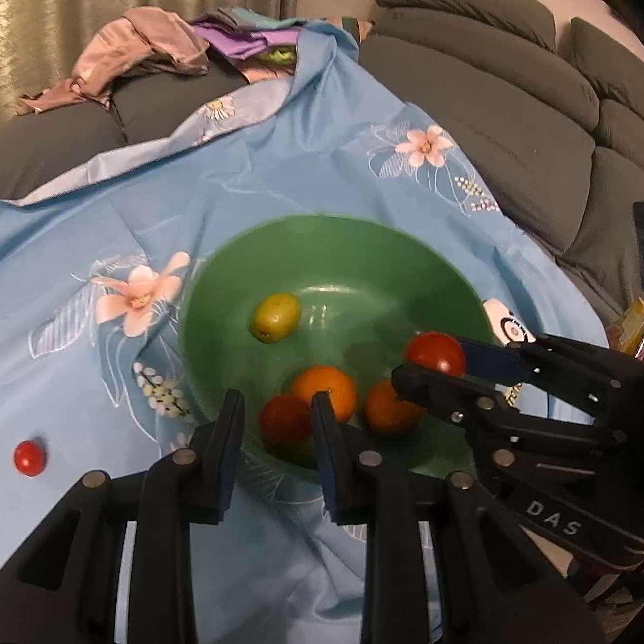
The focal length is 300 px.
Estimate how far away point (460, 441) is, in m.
0.140
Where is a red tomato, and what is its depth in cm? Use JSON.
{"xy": [285, 420], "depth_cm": 16.6}
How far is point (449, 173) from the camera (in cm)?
43.5
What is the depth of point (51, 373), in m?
0.216
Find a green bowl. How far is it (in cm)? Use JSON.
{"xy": [379, 258], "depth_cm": 24.9}
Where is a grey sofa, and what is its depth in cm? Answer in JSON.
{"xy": [503, 124], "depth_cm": 41.4}
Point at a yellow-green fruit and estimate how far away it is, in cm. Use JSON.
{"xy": [275, 316], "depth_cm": 23.7}
